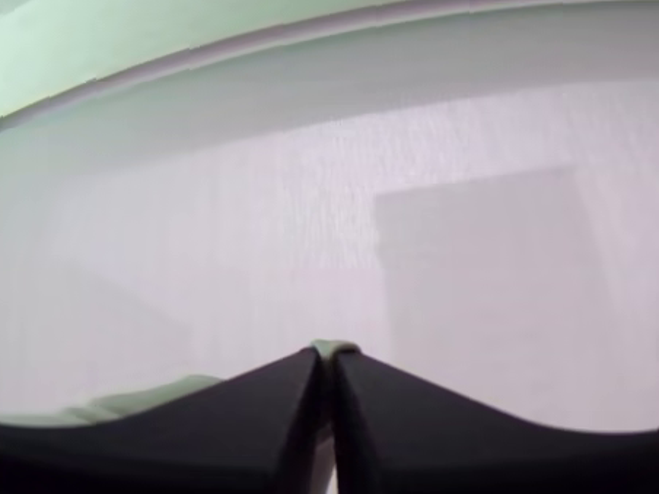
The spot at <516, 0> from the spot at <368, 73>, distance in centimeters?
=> Approximately 26.0 centimetres.
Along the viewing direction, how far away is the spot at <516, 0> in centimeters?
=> Around 64.0 centimetres.
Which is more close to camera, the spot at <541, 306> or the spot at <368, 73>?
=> The spot at <541, 306> is closer.
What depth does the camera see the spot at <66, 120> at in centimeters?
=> About 73.1 centimetres.
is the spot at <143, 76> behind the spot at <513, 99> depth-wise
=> yes
